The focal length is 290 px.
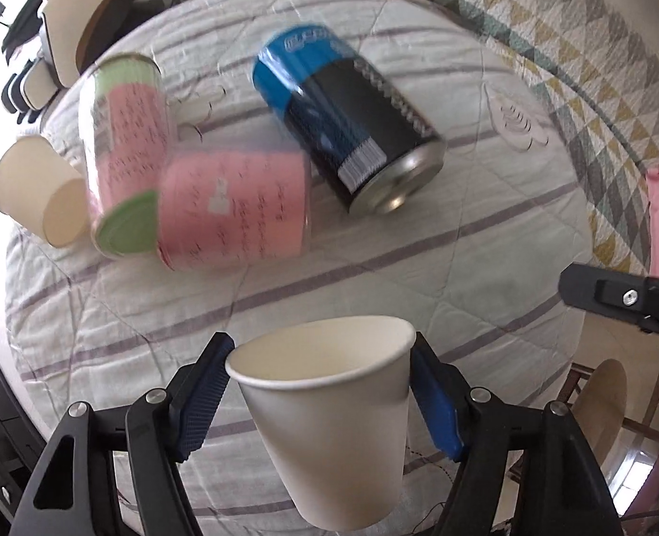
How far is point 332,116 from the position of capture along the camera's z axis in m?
0.122

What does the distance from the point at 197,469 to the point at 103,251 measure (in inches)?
5.59

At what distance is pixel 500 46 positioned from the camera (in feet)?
2.098

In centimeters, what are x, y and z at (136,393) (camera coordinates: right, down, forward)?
(-12.2, 8.2, 14.6)

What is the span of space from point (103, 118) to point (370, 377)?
17.5 cm

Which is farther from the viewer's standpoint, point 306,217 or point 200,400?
point 306,217

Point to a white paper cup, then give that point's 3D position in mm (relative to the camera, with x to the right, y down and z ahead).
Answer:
(326, 418), at (-1, 43, 77)

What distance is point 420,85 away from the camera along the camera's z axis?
0.184 metres

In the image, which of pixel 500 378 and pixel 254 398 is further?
pixel 500 378

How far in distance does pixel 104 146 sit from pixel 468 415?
186mm

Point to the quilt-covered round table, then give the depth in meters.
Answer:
[489, 251], 0.167 meters

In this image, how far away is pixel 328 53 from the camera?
12.0 centimetres

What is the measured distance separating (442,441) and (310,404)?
41 millimetres

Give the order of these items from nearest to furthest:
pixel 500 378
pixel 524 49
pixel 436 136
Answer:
pixel 436 136 < pixel 500 378 < pixel 524 49

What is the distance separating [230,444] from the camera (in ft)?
0.473

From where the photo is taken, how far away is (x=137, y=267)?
0.159m

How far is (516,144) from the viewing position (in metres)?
0.180

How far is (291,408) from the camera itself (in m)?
0.077

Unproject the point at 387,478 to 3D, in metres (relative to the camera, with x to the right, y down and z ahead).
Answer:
(0.024, 0.082, 0.092)
